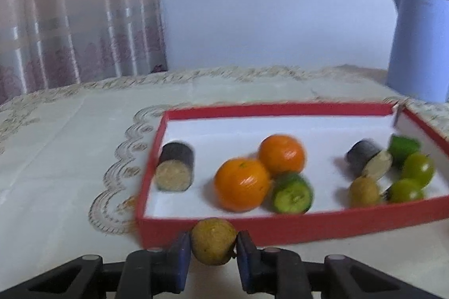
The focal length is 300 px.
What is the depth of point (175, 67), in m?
1.316
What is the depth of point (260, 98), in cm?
46.8
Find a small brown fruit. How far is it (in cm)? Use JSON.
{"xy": [214, 240], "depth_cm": 13.8}
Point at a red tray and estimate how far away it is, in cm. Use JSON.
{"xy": [310, 229], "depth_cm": 19.1}
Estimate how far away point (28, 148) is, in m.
0.355
